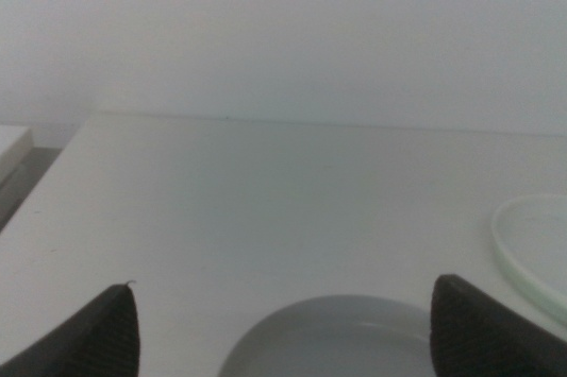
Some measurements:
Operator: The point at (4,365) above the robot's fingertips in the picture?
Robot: no
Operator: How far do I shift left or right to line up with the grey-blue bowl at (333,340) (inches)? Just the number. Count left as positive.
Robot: -1.6
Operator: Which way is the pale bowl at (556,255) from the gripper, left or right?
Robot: right
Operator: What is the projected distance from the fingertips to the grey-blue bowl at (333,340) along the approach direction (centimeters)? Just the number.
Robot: 16.6
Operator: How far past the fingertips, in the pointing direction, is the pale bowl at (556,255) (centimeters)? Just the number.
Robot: 27.2
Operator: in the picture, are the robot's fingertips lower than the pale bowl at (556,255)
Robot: yes
